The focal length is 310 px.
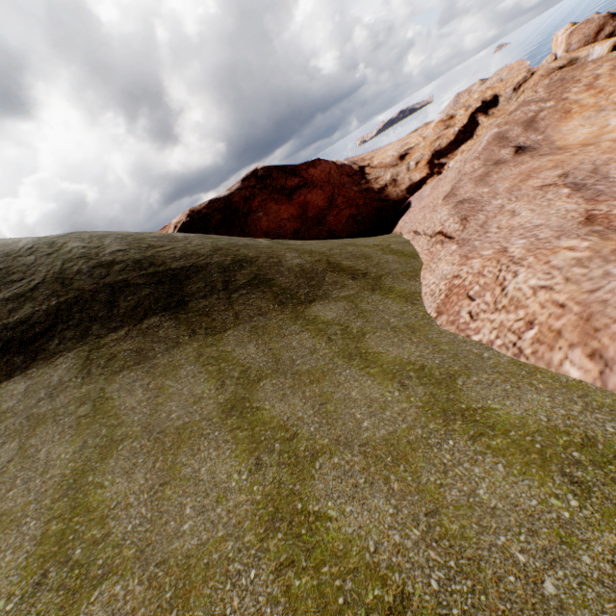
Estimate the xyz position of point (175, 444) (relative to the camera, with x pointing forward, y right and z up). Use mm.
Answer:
(6207, -2667, -2745)

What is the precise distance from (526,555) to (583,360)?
11.9 feet

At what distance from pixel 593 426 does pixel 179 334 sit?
33.1 feet

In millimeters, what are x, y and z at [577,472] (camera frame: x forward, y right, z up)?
(3666, 3213, -1953)

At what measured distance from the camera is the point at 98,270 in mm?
12539

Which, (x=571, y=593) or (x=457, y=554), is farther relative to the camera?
(x=457, y=554)

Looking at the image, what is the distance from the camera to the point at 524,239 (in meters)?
8.42

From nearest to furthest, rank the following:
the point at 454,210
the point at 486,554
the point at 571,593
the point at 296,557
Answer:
the point at 571,593 → the point at 486,554 → the point at 296,557 → the point at 454,210

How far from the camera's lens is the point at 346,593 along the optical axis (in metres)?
3.14

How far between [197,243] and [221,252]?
2219 mm

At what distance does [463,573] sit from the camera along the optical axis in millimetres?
3039

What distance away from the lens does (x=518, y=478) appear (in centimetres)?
381

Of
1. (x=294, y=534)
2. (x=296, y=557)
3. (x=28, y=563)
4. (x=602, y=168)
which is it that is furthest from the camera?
(x=602, y=168)

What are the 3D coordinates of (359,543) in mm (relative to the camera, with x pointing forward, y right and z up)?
(3576, 598, -2732)

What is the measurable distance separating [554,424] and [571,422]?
21cm

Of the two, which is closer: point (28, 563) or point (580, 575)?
point (580, 575)

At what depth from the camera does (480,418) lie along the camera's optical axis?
496 centimetres

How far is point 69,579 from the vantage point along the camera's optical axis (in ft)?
13.5

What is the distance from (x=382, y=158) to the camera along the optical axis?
42.2 metres

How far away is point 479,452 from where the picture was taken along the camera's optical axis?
434 cm

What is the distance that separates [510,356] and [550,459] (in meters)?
2.78

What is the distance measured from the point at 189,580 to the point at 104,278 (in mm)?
11728

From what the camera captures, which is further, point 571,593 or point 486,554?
point 486,554
